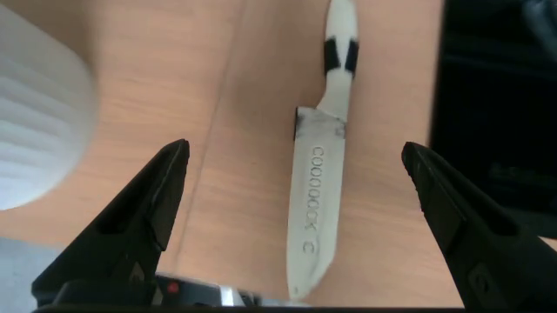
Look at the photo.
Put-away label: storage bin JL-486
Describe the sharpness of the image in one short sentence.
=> The image is soft, and the areas around the edges are especially blurry.
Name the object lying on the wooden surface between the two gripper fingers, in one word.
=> Knife
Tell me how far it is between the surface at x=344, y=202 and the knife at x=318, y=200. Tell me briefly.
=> The distance is about 0.025 m.
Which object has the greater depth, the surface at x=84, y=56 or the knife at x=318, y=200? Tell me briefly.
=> The surface at x=84, y=56.
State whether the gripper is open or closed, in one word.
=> Open
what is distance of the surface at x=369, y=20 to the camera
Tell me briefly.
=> 0.273 m or so.
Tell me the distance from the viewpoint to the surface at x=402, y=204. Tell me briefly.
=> I'd say 0.238 m.
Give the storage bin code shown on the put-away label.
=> JL-486
